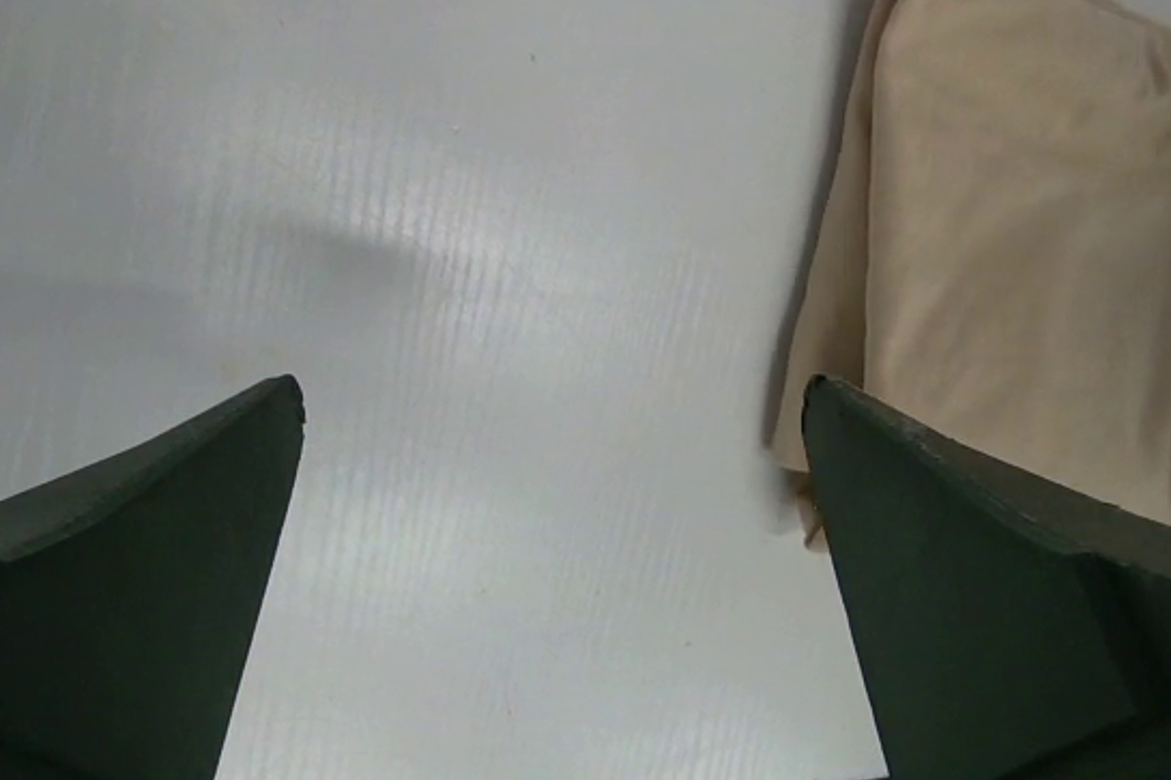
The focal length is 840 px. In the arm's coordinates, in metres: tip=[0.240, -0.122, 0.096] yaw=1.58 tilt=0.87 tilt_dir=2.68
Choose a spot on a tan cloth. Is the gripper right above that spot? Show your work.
Tan cloth: pixel (1023, 276)
Going straight down, the gripper lands at: (388, 330)
Error right in the picture ≈ 0.251 m
Error up in the picture ≈ 0.004 m
Picture right, in the arm's axes = (cos(yaw), sin(yaw)) = (cos(1.58), sin(1.58)) = (-0.009, 1.000)
Picture up, in the arm's axes = (-sin(yaw), cos(yaw)) = (-1.000, -0.009)
Move = error right · picture right + error up · picture up = 0.251 · (-0.009, 1.000) + 0.004 · (-1.000, -0.009) = (-0.006, 0.251) m
Target = tip + move = (0.240, -0.122) + (-0.006, 0.251) = (0.234, 0.129) m
Distance to move = √((-0.006)² + 0.251²) = 0.251 m
Lined up (within 0.02 m)? 0.251 ≥ 0.02, so no
